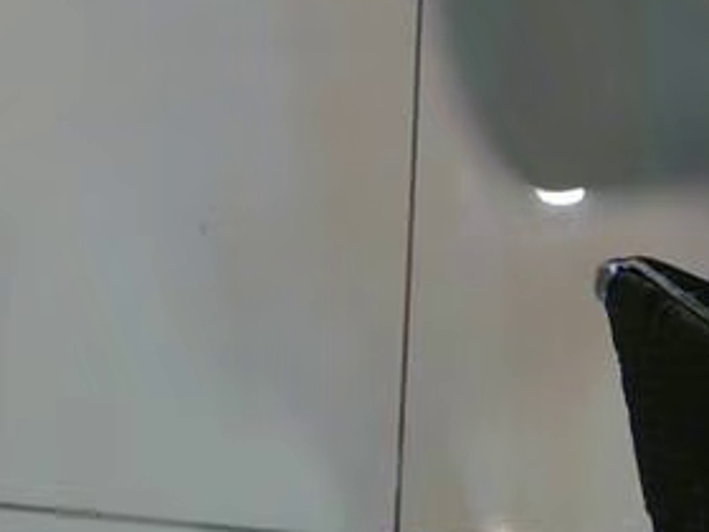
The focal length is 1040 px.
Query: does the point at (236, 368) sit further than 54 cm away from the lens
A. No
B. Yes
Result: B
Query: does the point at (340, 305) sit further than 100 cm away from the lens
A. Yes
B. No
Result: B
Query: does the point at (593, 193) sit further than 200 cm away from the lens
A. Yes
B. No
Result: B
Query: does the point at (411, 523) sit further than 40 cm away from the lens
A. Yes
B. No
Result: A
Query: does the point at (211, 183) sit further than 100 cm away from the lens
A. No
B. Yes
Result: A
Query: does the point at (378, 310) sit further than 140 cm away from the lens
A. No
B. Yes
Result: A
